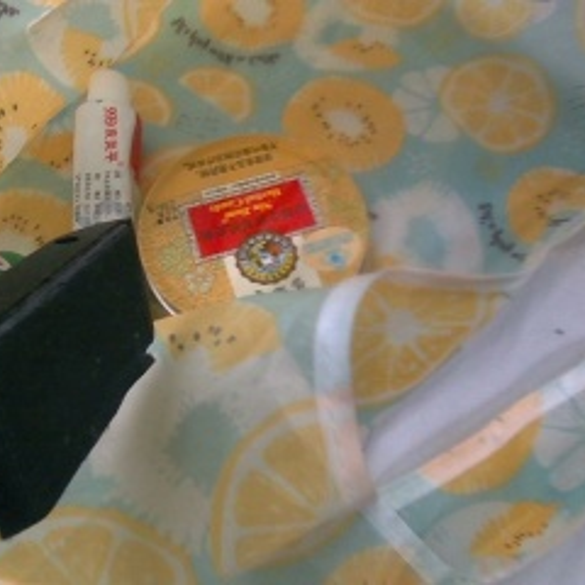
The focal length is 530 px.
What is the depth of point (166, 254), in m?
0.15
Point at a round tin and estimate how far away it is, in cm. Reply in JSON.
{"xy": [254, 230], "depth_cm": 16.1}
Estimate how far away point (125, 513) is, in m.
0.13
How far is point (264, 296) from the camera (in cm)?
14.4
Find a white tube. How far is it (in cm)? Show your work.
Location: (106, 147)
Opposite edges: (74, 148), (132, 148)
Span in the image = 132 - 74 = 58 px
True span ≈ 1.8 cm
Depth = focal length · true span / span in the image = 530 · 1.8 / 58 = 16.4 cm
